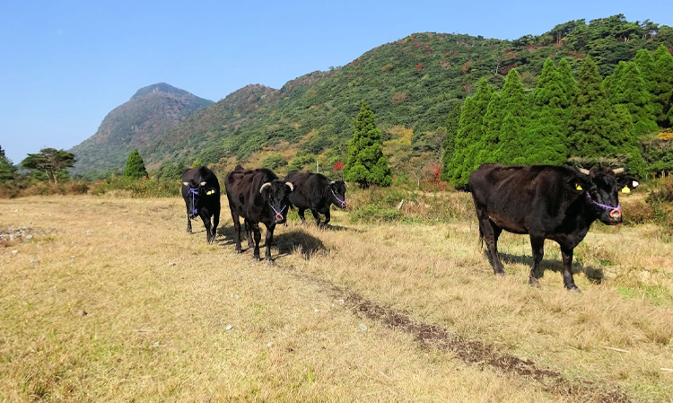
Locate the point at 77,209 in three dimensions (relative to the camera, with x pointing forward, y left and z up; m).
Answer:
(14.38, 10.57, -0.33)

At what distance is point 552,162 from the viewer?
65.8ft

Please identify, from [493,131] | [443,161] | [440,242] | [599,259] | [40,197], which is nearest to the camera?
[599,259]

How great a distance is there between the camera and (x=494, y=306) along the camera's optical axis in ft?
17.2

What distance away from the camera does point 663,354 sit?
3971 mm

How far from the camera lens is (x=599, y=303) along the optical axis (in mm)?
5211

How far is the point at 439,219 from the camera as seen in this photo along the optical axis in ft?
45.2

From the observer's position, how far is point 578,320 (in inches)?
188

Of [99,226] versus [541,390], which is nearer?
[541,390]

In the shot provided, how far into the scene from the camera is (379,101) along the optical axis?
227 feet

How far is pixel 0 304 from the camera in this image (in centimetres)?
479

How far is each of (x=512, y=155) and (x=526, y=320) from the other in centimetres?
1975

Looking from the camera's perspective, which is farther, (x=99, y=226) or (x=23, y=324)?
(x=99, y=226)

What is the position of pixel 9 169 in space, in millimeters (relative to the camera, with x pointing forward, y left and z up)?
(25281, 23496, 2321)

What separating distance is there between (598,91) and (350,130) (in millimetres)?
41477

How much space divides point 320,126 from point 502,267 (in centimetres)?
6556

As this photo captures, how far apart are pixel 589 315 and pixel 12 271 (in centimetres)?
910

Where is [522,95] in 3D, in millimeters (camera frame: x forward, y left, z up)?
(22875, -12102, 6882)

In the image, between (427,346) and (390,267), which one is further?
(390,267)

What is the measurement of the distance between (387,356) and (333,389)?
36.0 inches

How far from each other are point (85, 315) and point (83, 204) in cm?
1416

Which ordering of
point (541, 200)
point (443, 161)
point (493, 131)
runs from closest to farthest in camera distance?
point (541, 200)
point (493, 131)
point (443, 161)

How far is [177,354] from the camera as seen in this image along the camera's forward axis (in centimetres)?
383
